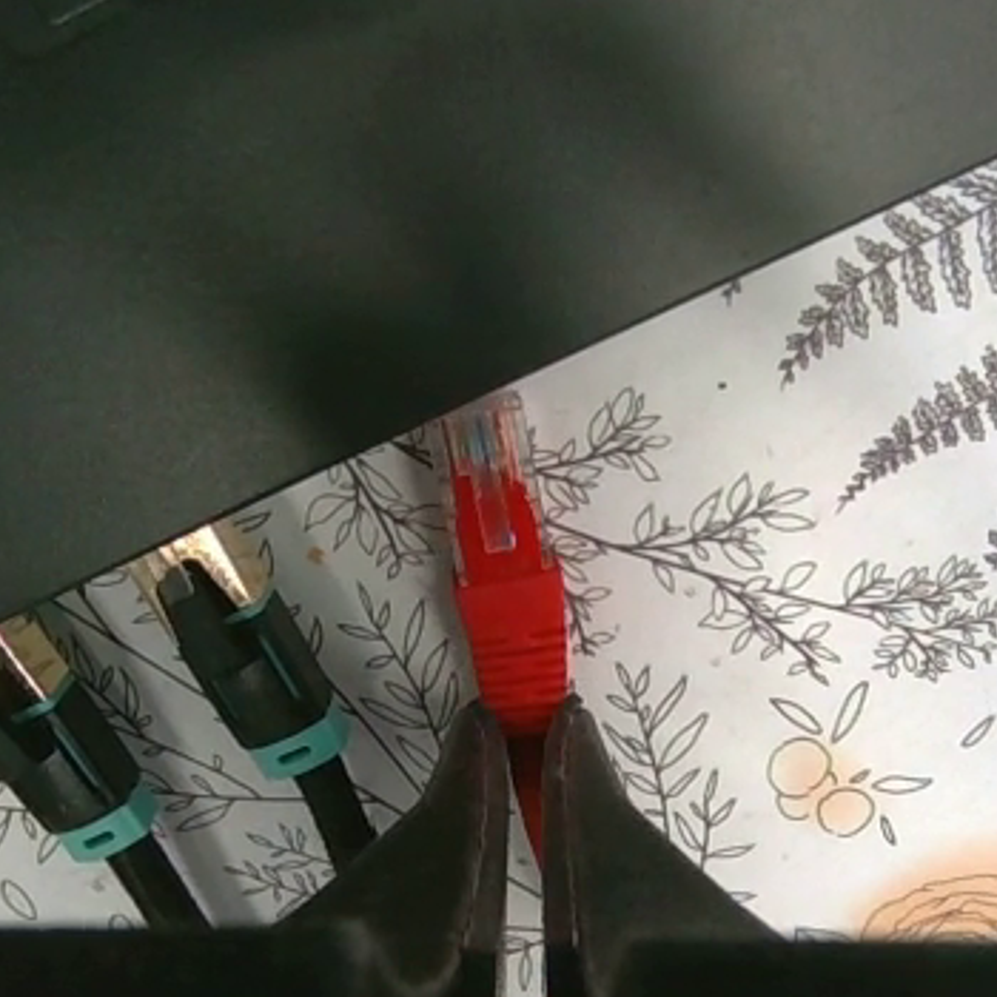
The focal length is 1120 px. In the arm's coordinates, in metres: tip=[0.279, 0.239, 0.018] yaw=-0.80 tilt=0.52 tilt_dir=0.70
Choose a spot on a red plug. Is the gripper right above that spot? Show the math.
Red plug: at (505, 576)
Where the gripper would land: (531, 719)
Error right in the image ~ -0.002 m
Error up in the image ~ 0.025 m
Image right, in the arm's axes = (cos(yaw), sin(yaw)) = (cos(-0.80), sin(-0.80)) = (0.697, -0.717)
Image up, in the arm's axes = (-sin(yaw), cos(yaw)) = (0.717, 0.697)
Move = error right * image right + error up * image up = -0.002 * (0.697, -0.717) + 0.025 * (0.717, 0.697) = (0.017, 0.019) m
Goal = tip + move = (0.279, 0.239) + (0.017, 0.019) = (0.296, 0.258) m
Length of the move = sqrt(0.017**2 + 0.019**2) = 0.025 m
Lined up (within 0.02 m)? 0.025 >= 0.02, so no
